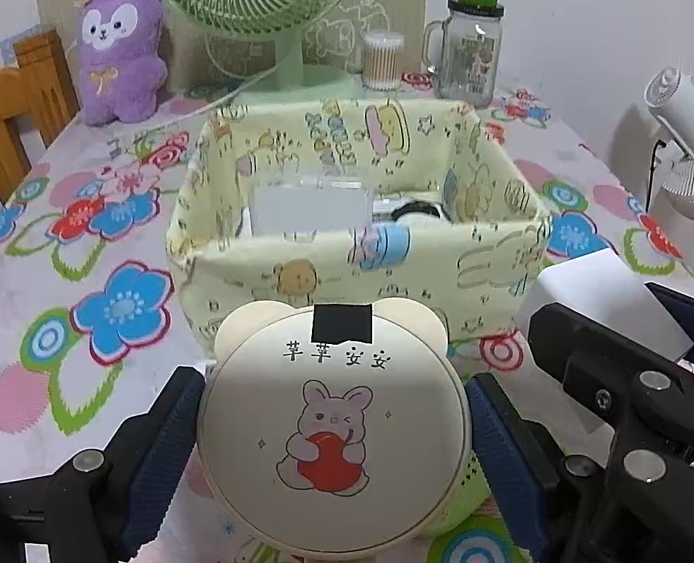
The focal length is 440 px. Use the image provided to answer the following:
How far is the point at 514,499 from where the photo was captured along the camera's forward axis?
77mm

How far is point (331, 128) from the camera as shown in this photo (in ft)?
1.00

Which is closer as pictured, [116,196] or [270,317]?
[270,317]

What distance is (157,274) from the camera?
31.2 cm

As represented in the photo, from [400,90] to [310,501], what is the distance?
56.3cm

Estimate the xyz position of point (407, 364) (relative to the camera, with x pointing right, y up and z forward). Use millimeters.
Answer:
(17, -23, 119)

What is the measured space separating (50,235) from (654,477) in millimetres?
450

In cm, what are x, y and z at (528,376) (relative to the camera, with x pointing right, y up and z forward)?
(11.4, -6.1, 25.3)

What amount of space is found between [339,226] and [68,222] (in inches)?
10.88

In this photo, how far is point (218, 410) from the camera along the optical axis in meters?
0.11

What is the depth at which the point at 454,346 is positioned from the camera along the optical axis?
272 mm

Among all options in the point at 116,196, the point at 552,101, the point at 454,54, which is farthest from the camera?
the point at 552,101

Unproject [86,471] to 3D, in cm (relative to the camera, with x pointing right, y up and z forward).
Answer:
(-5.0, -3.8, 6.7)

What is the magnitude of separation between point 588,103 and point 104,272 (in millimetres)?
822

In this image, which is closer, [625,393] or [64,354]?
[625,393]

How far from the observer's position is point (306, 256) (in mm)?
193

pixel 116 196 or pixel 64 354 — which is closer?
pixel 64 354

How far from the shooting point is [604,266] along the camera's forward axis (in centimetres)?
11.9

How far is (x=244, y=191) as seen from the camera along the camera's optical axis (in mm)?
333

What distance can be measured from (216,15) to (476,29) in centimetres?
30.3

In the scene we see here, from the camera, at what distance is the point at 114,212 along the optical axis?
368 mm

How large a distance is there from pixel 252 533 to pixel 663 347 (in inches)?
4.74

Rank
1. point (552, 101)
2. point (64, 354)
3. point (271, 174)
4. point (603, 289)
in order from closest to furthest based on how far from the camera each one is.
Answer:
point (603, 289)
point (64, 354)
point (271, 174)
point (552, 101)
